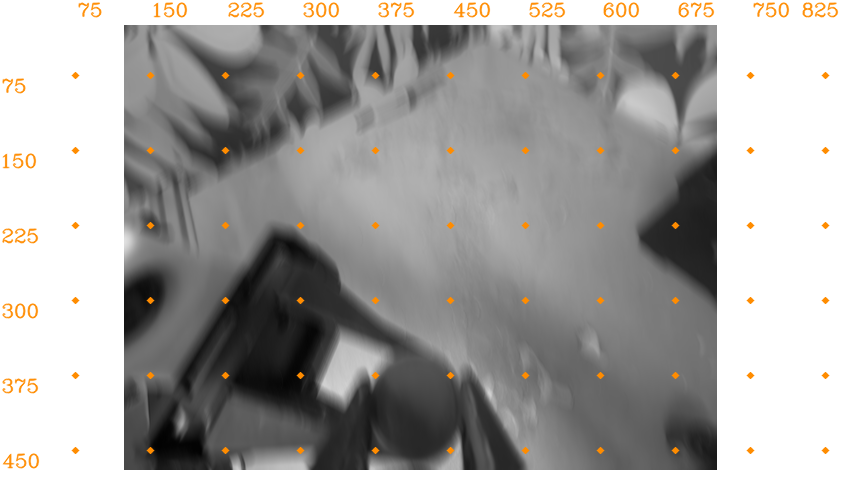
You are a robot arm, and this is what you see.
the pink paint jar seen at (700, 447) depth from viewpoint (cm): 21.4
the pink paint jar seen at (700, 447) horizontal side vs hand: right
